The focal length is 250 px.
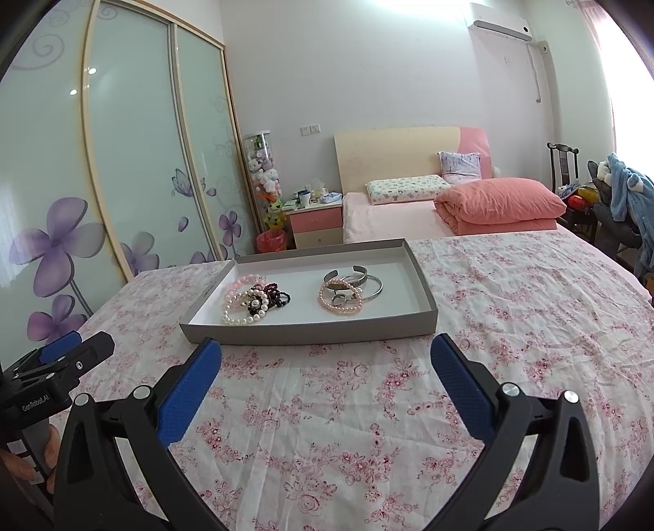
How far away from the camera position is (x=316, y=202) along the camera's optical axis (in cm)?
212.2

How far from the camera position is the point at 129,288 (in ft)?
1.722

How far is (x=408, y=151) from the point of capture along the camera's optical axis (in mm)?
1997

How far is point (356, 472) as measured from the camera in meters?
0.143

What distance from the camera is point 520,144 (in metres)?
1.837

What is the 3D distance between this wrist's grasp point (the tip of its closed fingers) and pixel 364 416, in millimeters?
117

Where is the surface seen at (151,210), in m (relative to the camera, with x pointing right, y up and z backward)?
(-0.923, 0.287, -1.078)

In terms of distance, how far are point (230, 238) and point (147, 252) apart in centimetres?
87.5

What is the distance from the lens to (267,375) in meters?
0.248

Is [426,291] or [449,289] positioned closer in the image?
[426,291]

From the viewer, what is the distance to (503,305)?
26.9 centimetres

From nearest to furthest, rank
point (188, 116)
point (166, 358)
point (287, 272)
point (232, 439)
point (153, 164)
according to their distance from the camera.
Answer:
point (232, 439), point (166, 358), point (287, 272), point (153, 164), point (188, 116)

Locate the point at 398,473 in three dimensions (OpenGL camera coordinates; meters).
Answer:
(0.054, -0.156, -0.135)

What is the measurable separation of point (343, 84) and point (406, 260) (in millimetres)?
2144

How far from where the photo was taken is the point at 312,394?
0.723 ft

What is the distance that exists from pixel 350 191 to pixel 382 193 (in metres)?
0.477

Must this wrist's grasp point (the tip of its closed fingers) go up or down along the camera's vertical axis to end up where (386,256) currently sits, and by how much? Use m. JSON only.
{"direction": "up", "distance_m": 0.052}

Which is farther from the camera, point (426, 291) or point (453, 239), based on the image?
point (453, 239)

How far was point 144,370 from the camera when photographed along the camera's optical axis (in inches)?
10.31

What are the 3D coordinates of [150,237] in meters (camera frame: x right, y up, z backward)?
(-0.910, 0.142, -1.070)

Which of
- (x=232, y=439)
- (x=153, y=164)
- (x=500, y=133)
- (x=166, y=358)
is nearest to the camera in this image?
(x=232, y=439)

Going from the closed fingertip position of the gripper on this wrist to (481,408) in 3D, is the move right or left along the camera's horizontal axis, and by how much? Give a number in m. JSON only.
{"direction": "right", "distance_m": 0.048}

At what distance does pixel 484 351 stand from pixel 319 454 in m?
0.193

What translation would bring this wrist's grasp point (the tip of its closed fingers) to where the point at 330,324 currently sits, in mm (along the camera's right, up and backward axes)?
(3, -25, -131)

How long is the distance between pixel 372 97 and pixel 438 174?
92.3 centimetres

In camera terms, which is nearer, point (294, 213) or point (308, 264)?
point (308, 264)

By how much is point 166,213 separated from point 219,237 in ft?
1.798
